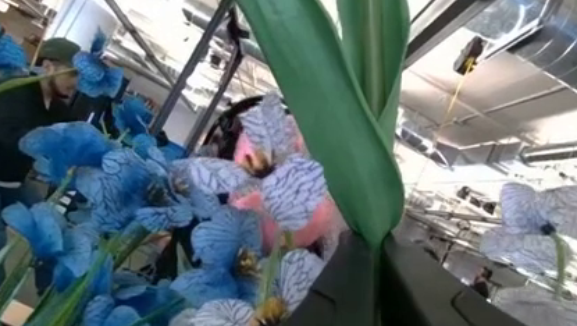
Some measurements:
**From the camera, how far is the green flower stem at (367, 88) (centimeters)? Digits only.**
10.3

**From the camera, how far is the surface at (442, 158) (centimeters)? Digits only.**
505.3

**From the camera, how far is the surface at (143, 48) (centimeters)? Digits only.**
529.8

